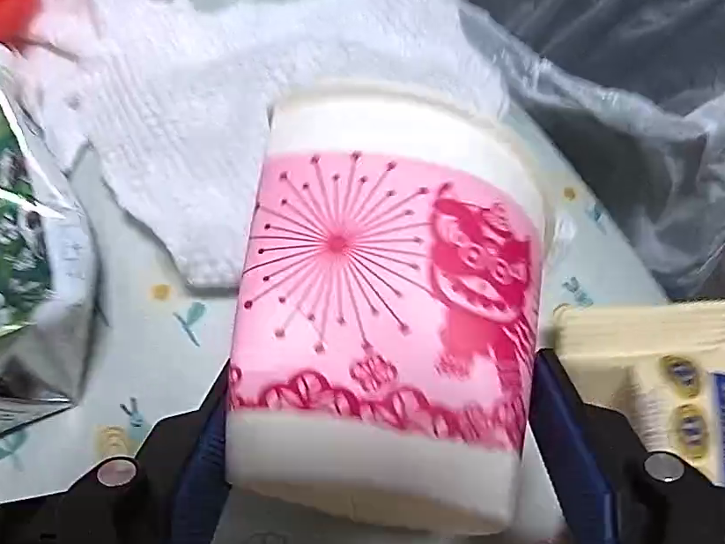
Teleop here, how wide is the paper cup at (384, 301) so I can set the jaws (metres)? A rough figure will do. I'd estimate 0.06 m.
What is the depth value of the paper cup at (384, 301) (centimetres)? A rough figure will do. It's roughly 10 cm from the lens.
